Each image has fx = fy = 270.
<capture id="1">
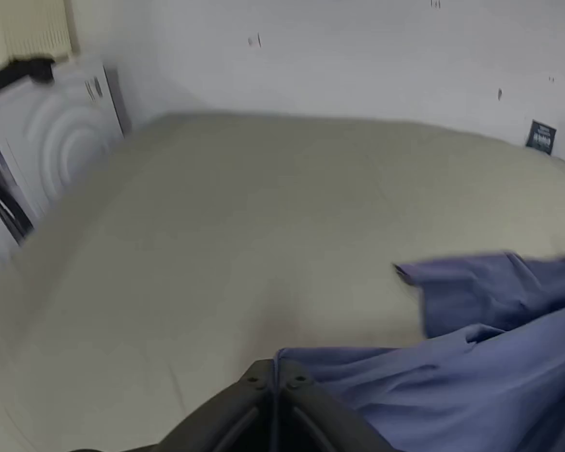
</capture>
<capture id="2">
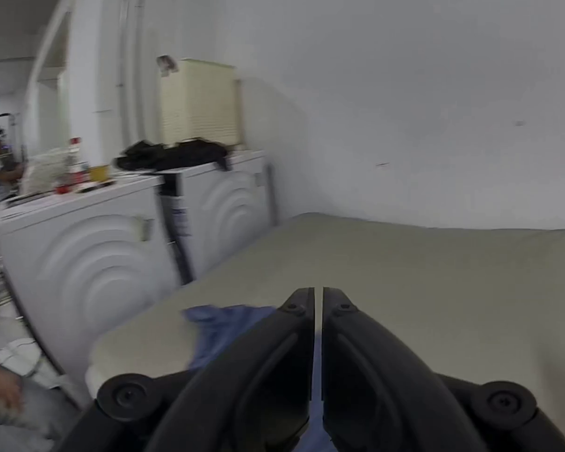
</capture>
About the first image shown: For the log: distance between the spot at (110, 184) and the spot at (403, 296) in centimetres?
69.3 cm.

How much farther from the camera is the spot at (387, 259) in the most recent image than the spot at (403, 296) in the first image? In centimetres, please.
50.3 cm.

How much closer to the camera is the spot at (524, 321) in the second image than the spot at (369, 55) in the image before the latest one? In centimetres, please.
41.8 cm.

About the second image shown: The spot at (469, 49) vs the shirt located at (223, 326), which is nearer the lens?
The shirt located at (223, 326).

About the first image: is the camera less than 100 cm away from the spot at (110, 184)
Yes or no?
Yes.

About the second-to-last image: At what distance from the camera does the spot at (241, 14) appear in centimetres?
79.8 cm.

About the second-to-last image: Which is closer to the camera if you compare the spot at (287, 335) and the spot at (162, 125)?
The spot at (287, 335).

